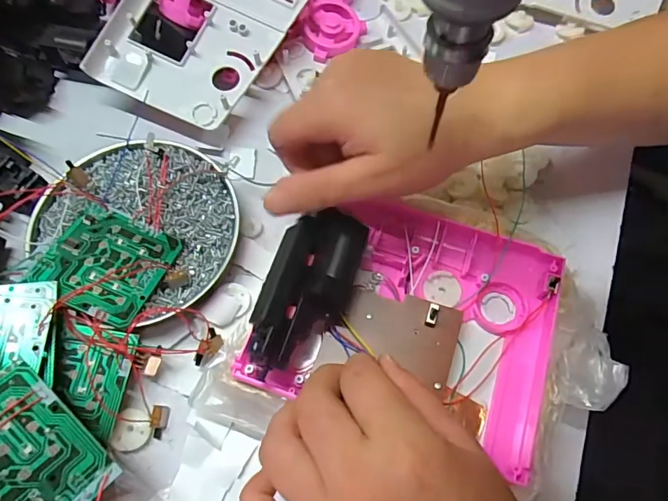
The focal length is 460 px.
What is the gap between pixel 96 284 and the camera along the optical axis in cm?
28.5

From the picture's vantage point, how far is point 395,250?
29.7cm

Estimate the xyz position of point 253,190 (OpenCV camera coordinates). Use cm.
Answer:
(-6.1, -4.5, 34.9)

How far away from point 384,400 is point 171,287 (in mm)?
171

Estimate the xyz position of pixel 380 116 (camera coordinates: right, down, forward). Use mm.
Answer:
(23, -66, 228)

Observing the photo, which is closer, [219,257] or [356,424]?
[356,424]

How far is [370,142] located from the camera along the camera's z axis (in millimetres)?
230

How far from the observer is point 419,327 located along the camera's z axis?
26.7 cm

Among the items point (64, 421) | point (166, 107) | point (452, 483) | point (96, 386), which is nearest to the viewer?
point (452, 483)

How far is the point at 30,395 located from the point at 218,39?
0.915 ft

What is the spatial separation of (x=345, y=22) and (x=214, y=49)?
0.112 metres

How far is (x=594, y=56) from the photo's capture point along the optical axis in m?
0.260

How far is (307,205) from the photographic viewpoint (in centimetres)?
24.0

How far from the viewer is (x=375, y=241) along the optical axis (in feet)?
0.984

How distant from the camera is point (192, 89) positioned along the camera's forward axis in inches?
13.85

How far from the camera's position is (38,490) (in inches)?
8.59

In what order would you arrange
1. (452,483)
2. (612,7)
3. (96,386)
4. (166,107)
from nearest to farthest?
(452,483), (96,386), (166,107), (612,7)

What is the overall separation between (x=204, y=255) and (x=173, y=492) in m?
0.146

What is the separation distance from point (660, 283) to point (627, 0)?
0.250 meters

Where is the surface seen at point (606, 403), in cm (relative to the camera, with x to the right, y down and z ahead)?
(14.9, 8.4, 25.3)

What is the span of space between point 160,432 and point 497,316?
21.6 centimetres

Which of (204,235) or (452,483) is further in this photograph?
(204,235)
